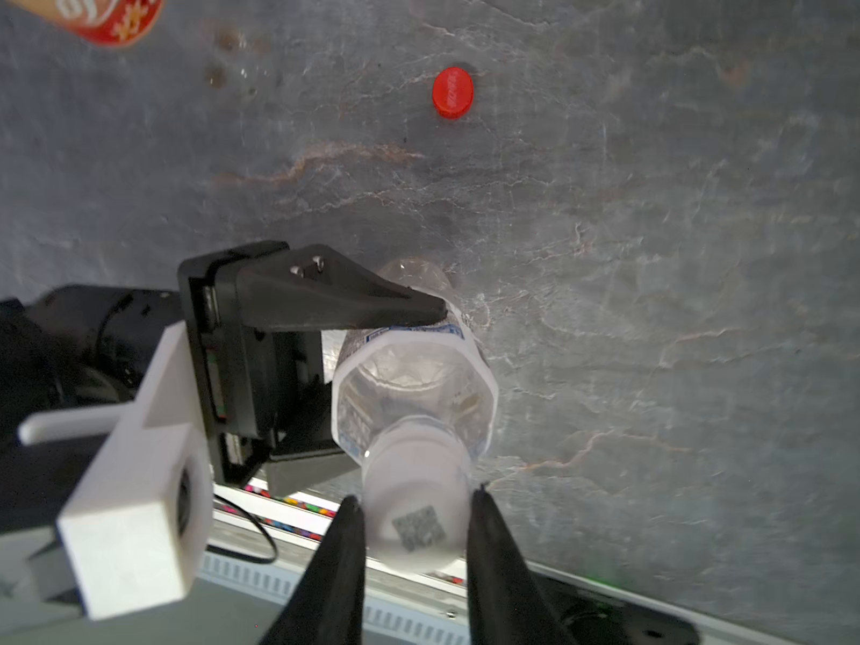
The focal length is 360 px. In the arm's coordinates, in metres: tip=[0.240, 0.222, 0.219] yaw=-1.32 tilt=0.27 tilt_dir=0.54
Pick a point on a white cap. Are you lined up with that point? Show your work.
White cap: pixel (417, 519)
Where the gripper would land: (413, 519)
Offset right in the image ≈ 0.002 m
Offset up in the image ≈ 0.007 m
Image right, in the arm's axes = (cos(yaw), sin(yaw)) = (cos(-1.32), sin(-1.32)) = (0.248, -0.969)
Image up, in the arm's axes = (-sin(yaw), cos(yaw)) = (0.969, 0.248)
Move = offset right · image right + offset up · image up = 0.002 · (0.248, -0.969) + 0.007 · (0.969, 0.248) = (0.007, 0.000) m
Target = tip + move = (0.240, 0.222) + (0.007, 0.000) = (0.247, 0.222) m
Length of the move = √(0.007² + 0.000²) = 0.007 m
Lined up (within 0.02 m)? 0.007 < 0.02, so yes
